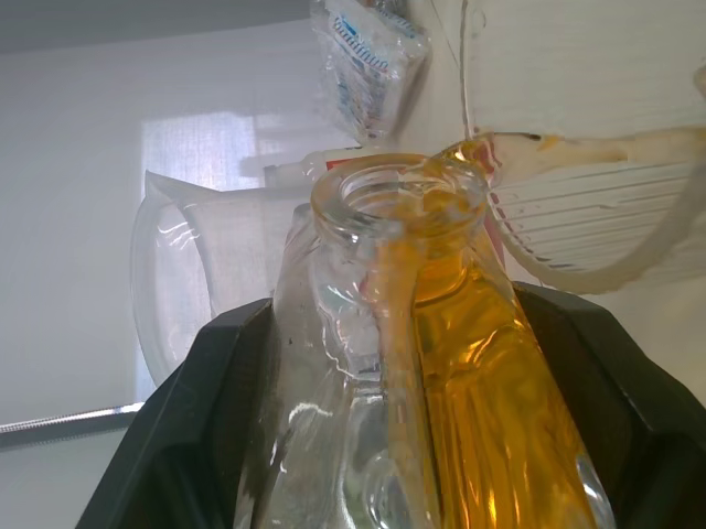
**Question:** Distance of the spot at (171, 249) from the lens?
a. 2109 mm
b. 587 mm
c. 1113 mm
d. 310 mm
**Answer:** d. 310 mm

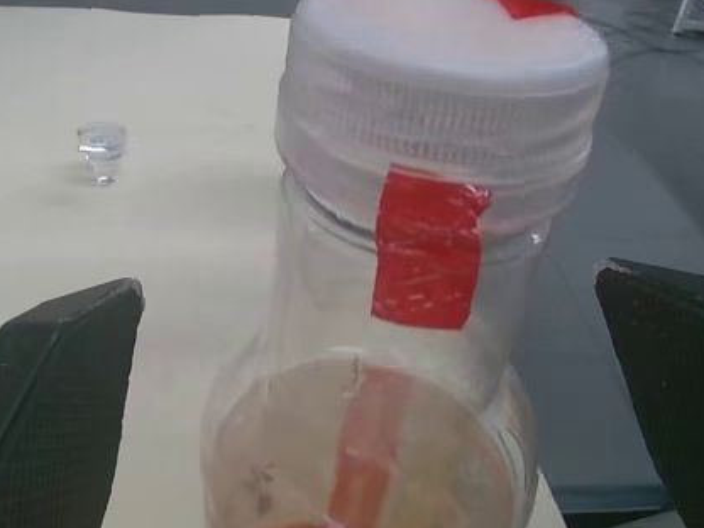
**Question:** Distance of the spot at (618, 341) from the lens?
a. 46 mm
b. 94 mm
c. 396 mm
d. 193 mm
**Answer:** b. 94 mm

